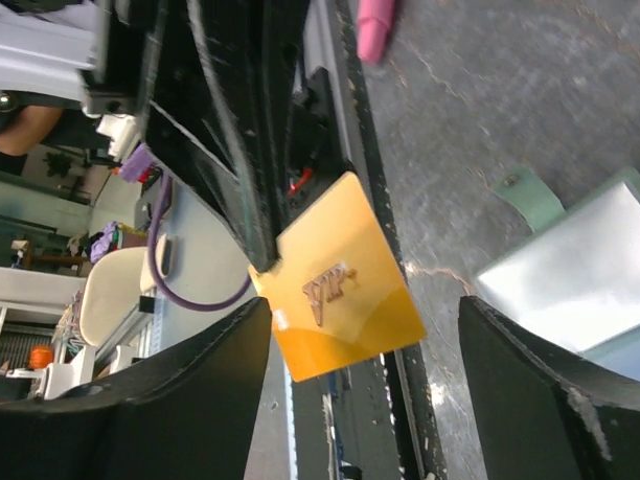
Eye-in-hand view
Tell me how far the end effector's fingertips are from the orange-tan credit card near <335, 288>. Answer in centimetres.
1.1
